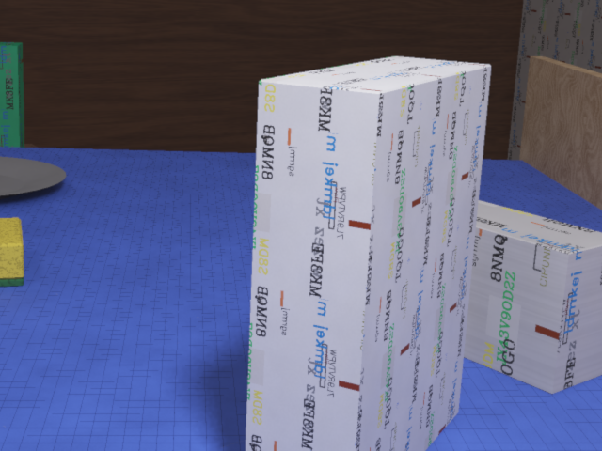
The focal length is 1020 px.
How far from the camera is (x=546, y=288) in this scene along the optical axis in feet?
2.146

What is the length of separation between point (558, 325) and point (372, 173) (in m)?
0.264

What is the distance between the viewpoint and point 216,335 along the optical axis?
2.406ft

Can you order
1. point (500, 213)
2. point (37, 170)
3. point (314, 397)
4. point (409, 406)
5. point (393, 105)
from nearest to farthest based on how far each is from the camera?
point (393, 105) < point (314, 397) < point (409, 406) < point (500, 213) < point (37, 170)

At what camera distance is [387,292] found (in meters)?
0.477

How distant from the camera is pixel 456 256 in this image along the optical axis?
571 millimetres

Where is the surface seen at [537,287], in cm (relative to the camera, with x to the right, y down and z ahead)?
(15.2, 4.0, 65.9)

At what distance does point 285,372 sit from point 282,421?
2.5 centimetres

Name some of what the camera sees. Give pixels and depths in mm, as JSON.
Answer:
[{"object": "box", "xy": [363, 253], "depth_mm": 449}]

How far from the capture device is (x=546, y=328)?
0.658 meters

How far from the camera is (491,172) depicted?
1.365 metres

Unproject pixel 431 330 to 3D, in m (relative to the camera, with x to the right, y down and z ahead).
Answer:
(0.070, 0.056, 0.549)

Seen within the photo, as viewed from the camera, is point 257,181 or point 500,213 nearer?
point 257,181

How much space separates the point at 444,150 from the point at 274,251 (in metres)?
0.112

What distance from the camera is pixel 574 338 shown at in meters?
0.663

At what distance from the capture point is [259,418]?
0.493 meters

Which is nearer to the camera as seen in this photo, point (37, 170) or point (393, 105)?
point (393, 105)

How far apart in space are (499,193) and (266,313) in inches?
31.90
